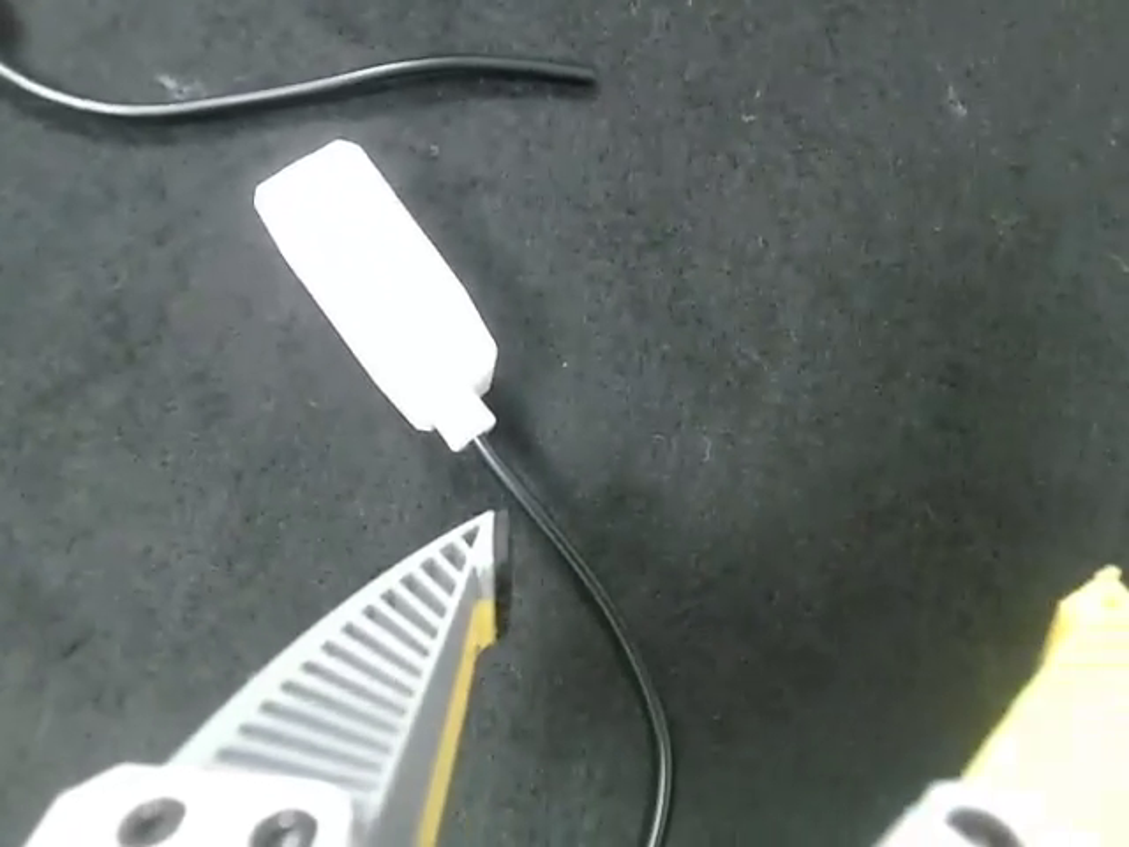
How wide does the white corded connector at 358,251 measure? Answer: 22 millimetres
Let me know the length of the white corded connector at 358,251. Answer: 58 millimetres
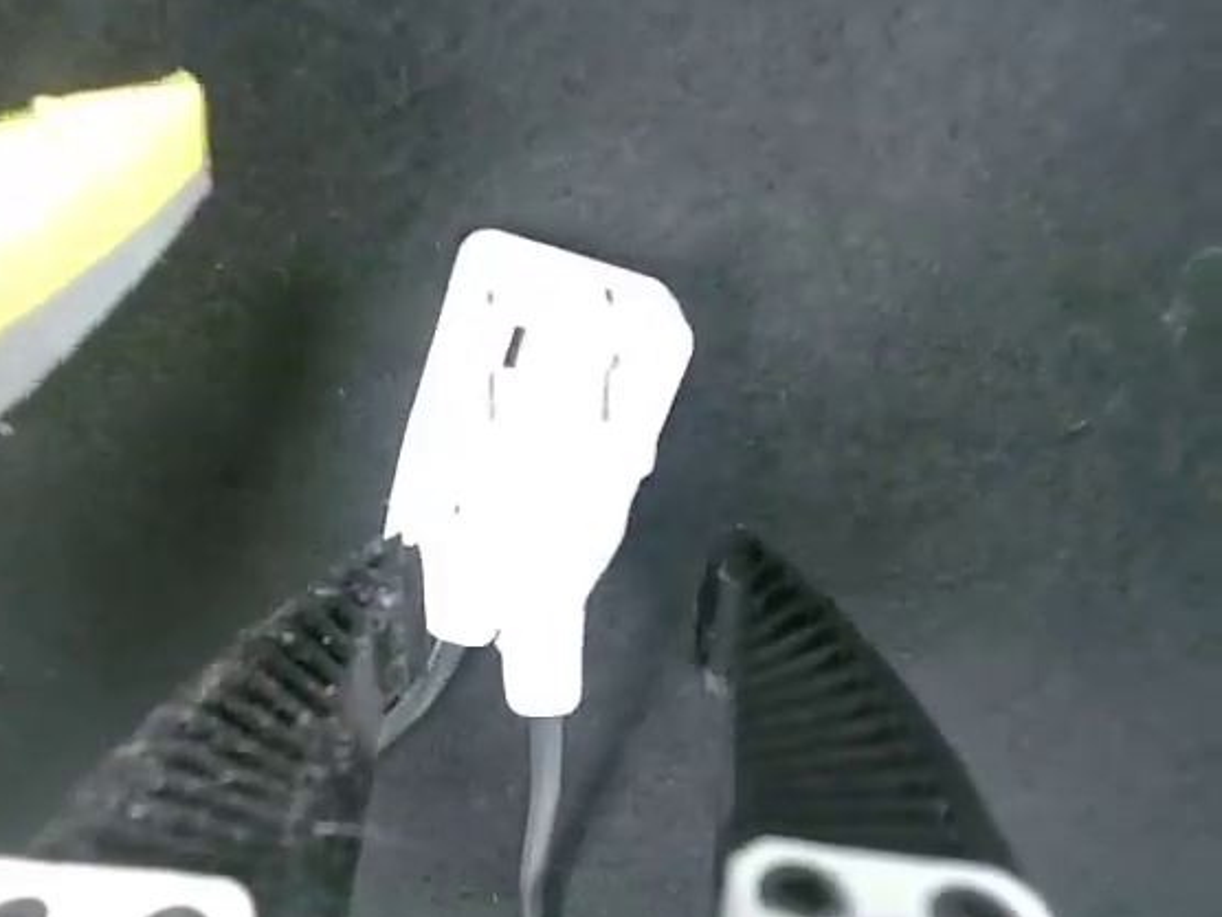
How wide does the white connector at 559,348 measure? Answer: 33 millimetres
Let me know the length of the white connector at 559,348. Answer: 55 millimetres
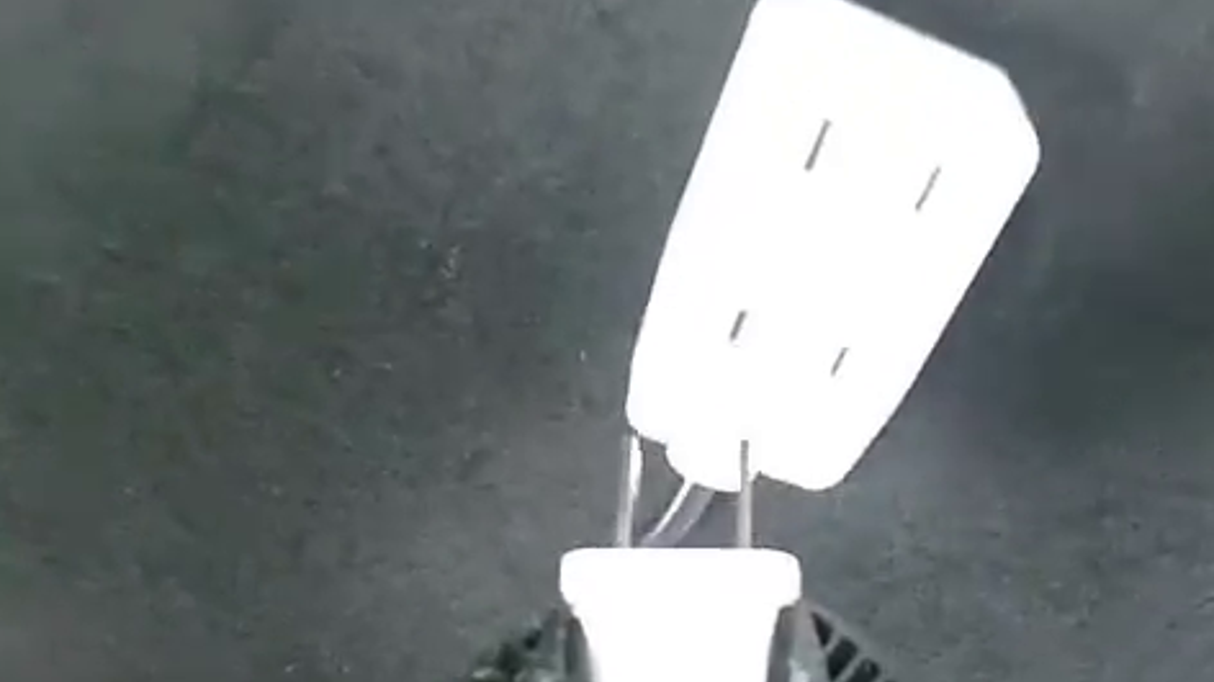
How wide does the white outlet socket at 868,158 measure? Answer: 31 millimetres
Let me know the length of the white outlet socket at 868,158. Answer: 56 millimetres
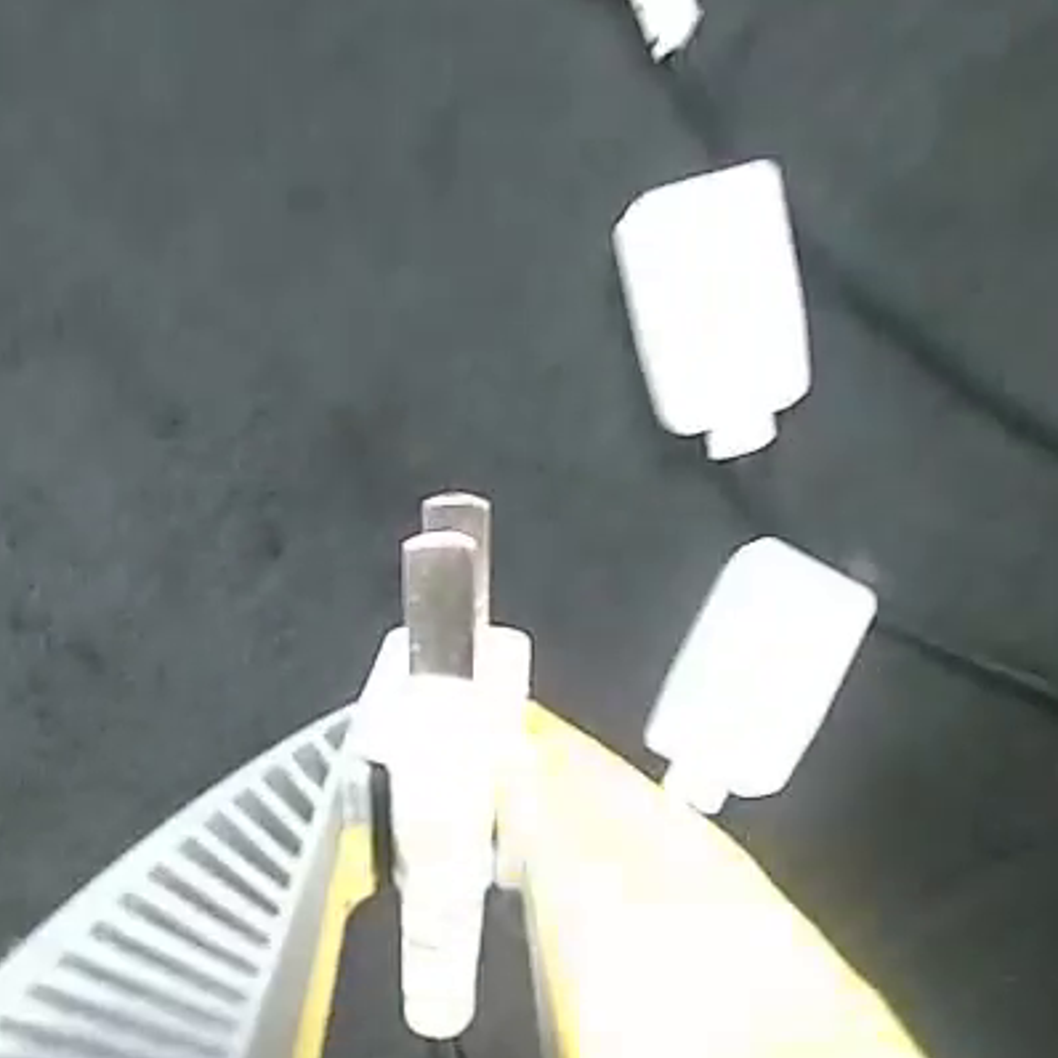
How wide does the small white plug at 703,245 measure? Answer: 36 millimetres
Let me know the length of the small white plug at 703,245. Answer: 61 millimetres
